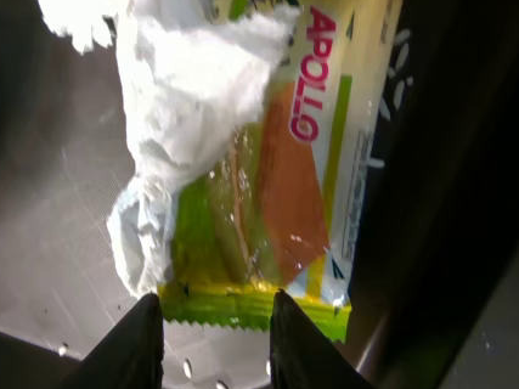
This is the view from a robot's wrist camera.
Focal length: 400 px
[INFO] the green-and-orange wrapper seen at x=276, y=174 left/right of gripper: right
[INFO] TCP correction for the crumpled white napkin seen at x=179, y=88: left 7mm / up 54mm
[INFO] measured depth of the green-and-orange wrapper seen at x=276, y=174: 99mm
[INFO] the crumpled white napkin seen at x=179, y=88 depth from viewpoint: 85mm
